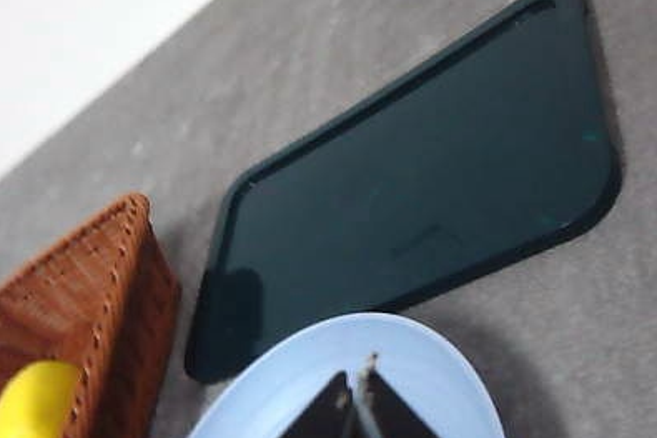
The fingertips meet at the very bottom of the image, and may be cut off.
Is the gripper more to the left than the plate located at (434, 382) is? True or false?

true

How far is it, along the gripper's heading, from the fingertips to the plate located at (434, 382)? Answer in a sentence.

The plate located at (434, 382) is 5.6 inches ahead.

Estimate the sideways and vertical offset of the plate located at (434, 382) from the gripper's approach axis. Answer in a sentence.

It's 1.2 inches to the right and 3.1 inches down in the gripper's frame.

